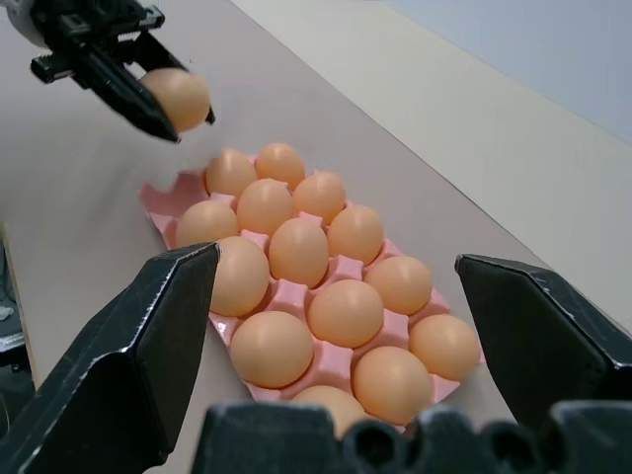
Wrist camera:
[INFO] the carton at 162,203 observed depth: 29.0 cm
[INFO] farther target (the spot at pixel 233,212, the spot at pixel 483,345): the spot at pixel 233,212
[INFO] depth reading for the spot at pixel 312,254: 24.1 cm
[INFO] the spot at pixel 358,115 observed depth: 48.7 cm
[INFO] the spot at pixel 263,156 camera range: 31.8 cm
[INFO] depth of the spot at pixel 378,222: 27.4 cm
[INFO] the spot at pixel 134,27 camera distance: 26.3 cm
